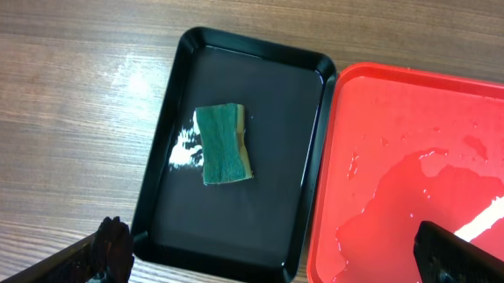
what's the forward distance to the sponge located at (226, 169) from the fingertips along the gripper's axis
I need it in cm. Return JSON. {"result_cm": 20.2}
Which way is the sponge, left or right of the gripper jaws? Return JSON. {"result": "left"}
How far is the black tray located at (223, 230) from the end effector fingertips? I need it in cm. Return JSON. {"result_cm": 26.7}
